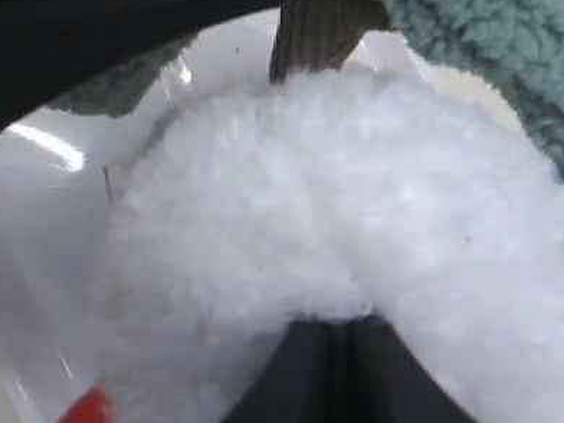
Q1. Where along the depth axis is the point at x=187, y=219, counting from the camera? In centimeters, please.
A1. 12.3 cm

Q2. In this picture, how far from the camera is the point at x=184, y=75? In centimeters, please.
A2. 29.0 cm

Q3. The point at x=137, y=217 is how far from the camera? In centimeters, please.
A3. 12.8 cm

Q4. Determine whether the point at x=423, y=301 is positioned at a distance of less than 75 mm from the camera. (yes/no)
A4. No

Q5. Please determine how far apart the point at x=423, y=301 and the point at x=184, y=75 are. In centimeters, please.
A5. 19.7 cm

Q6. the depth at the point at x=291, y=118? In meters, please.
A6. 0.121 m

